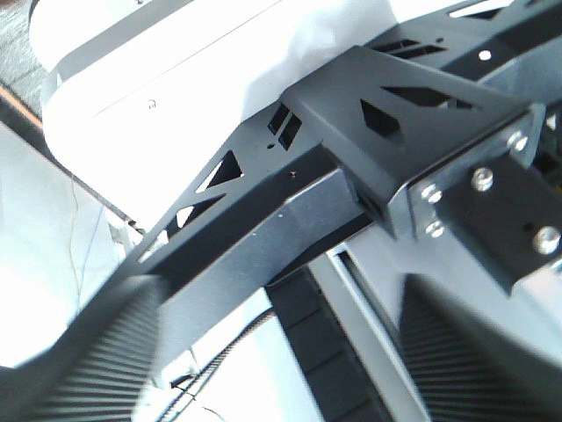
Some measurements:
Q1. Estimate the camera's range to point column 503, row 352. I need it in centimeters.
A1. 8 cm.

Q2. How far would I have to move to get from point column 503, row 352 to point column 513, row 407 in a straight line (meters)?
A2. 0.01 m.

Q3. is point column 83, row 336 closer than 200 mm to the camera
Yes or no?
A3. Yes.

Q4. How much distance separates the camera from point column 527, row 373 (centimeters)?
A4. 7 cm.

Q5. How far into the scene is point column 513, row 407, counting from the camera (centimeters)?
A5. 7 cm.

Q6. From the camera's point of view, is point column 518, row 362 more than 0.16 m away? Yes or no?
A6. No.

